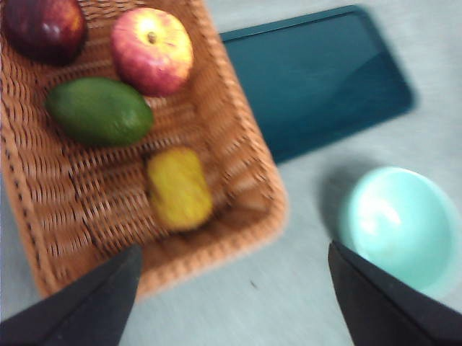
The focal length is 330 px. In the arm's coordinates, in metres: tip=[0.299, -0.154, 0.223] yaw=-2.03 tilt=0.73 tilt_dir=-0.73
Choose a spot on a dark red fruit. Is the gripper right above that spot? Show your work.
Dark red fruit: pixel (43, 27)
Spot straight below the gripper: (197, 271)
Gap right in the image ≈ -0.131 m
Gap up in the image ≈ 0.185 m
Image right, in the arm's axes = (cos(yaw), sin(yaw)) = (cos(-2.03), sin(-2.03)) = (-0.443, -0.896)
Image up, in the arm's axes = (-sin(yaw), cos(yaw)) = (0.896, -0.443)
Move = gap right × image right + gap up × image up = -0.131 × (-0.443, -0.896) + 0.185 × (0.896, -0.443) = (0.224, 0.035) m
Goal = tip + move = (0.299, -0.154) + (0.224, 0.035) = (0.523, -0.119) m
Length of the move = √(0.224² + 0.035²) = 0.227 m
Lined up (within 0.02 m)? 0.227 ≥ 0.02, so no
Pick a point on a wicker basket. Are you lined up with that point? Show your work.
Wicker basket: pixel (245, 224)
Spot straight below the gripper: (197, 271)
Gap right in the image ≈ 0.040 m
Gap up in the image ≈ 0.038 m
Image right, in the arm's axes = (cos(yaw), sin(yaw)) = (cos(-2.03), sin(-2.03)) = (-0.443, -0.896)
Image up, in the arm's axes = (-sin(yaw), cos(yaw)) = (0.896, -0.443)
Move = gap right × image right + gap up × image up = 0.040 × (-0.443, -0.896) + 0.038 × (0.896, -0.443) = (0.016, -0.053) m
Goal = tip + move = (0.299, -0.154) + (0.016, -0.053) = (0.315, -0.207) m
Length of the move = √(0.016² + (-0.053)²) = 0.055 m
Lined up (within 0.02 m)? 0.055 ≥ 0.02, so no
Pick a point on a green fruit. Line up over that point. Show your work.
Green fruit: pixel (99, 111)
Spot straight below the gripper: (197, 271)
Gap right in the image ≈ -0.083 m
Gap up in the image ≈ 0.122 m
Image right, in the arm's axes = (cos(yaw), sin(yaw)) = (cos(-2.03), sin(-2.03)) = (-0.443, -0.896)
Image up, in the arm's axes = (-sin(yaw), cos(yaw)) = (0.896, -0.443)
Move = gap right × image right + gap up × image up = -0.083 × (-0.443, -0.896) + 0.122 × (0.896, -0.443) = (0.146, 0.020) m
Goal = tip + move = (0.299, -0.154) + (0.146, 0.020) = (0.445, -0.134) m
Length of the move = √(0.146² + 0.020²) = 0.147 m
Lined up already (within 0.02 m)? 0.147 ≥ 0.02, so no
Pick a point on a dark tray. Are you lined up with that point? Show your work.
Dark tray: pixel (317, 80)
Spot straight below the gripper: (197, 271)
Gap right in the image ≈ 0.143 m
Gap up in the image ≈ 0.223 m
Image right, in the arm's axes = (cos(yaw), sin(yaw)) = (cos(-2.03), sin(-2.03)) = (-0.443, -0.896)
Image up, in the arm's axes = (-sin(yaw), cos(yaw)) = (0.896, -0.443)
Move = gap right × image right + gap up × image up = 0.143 × (-0.443, -0.896) + 0.223 × (0.896, -0.443) = (0.136, -0.227) m
Goal = tip + move = (0.299, -0.154) + (0.136, -0.227) = (0.435, -0.381) m
Length of the move = √(0.136² + (-0.227)²) = 0.265 m
Lined up (within 0.02 m)? 0.265 ≥ 0.02, so no
